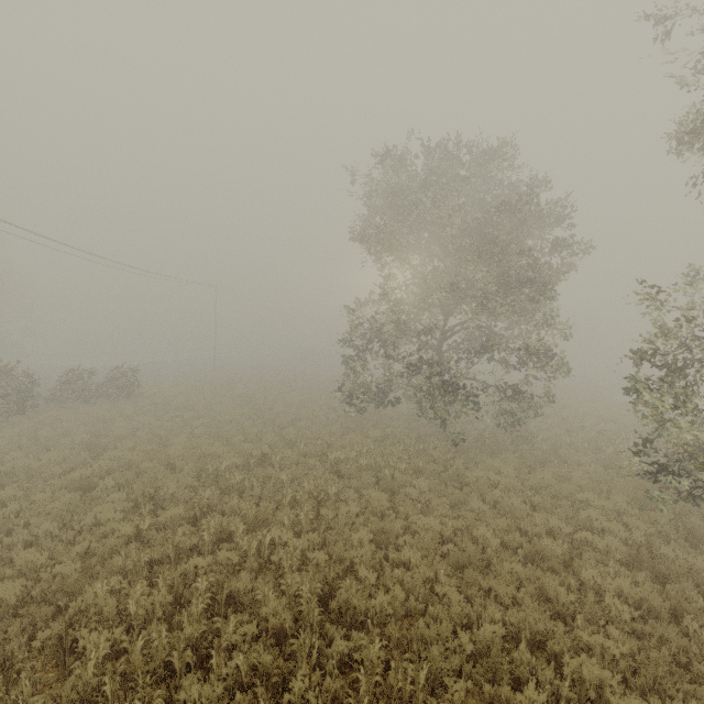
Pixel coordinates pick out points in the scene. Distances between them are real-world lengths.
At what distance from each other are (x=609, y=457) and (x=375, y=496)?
39.1 ft

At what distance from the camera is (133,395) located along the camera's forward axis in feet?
92.6

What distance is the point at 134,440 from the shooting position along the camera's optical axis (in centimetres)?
1619

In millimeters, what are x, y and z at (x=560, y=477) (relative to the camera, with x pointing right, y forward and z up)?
(7735, 13062, -4674)

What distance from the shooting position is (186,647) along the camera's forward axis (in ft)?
18.1

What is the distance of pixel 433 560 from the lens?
7.75 m

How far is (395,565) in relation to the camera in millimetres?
8219

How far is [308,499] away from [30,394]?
2121 centimetres

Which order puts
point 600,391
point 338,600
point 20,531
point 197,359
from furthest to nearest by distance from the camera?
1. point 197,359
2. point 600,391
3. point 20,531
4. point 338,600

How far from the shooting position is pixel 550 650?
5781 millimetres

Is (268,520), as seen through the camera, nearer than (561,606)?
No

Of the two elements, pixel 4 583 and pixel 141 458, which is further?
pixel 141 458

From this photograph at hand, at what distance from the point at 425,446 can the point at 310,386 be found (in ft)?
64.8

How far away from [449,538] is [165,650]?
653cm

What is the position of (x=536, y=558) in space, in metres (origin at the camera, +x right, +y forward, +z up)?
(4.28, 8.18, -4.79)

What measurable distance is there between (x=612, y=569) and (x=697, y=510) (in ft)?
19.7

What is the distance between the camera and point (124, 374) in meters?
27.0

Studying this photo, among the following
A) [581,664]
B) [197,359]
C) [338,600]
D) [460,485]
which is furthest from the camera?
[197,359]

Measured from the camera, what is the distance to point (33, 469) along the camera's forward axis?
12.1 metres

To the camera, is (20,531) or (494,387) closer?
(20,531)

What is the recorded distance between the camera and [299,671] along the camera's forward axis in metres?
4.88

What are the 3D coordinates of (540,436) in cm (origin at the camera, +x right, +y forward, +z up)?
(938, 1750, -418)

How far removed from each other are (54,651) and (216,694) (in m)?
2.85
